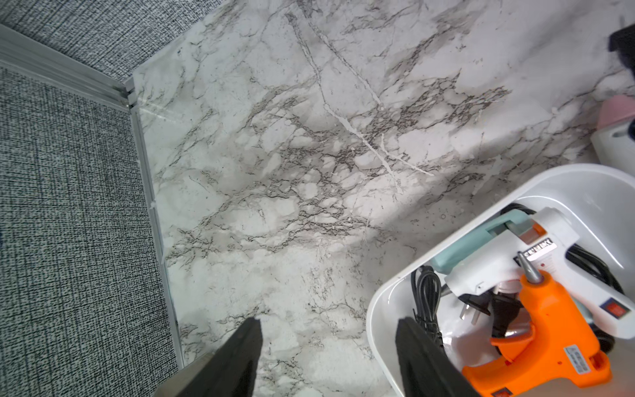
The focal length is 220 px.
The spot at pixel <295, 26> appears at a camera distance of 318 millimeters.
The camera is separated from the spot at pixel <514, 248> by 182 millimeters.
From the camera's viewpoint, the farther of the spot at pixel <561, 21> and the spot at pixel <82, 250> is the spot at pixel <82, 250>.
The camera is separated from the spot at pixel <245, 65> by 343 millimeters.
